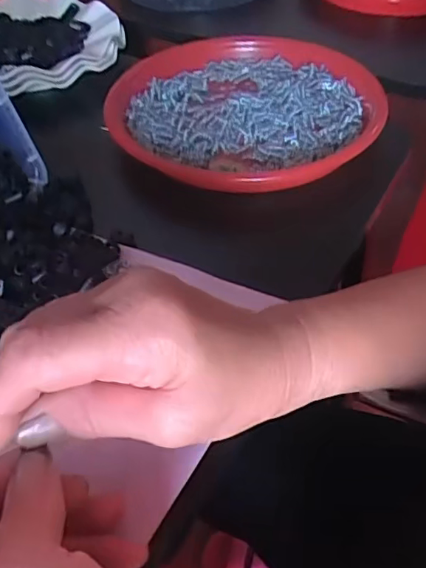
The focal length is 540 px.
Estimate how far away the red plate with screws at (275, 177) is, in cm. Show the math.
Edge pixels: (104, 112), (389, 112)
Real span ≈ 25.1 cm
Span in the image = 389 - 104 = 285 px
Distance = focal length × real span / span in the image = 540 × 25.1 / 285 = 47.6 cm
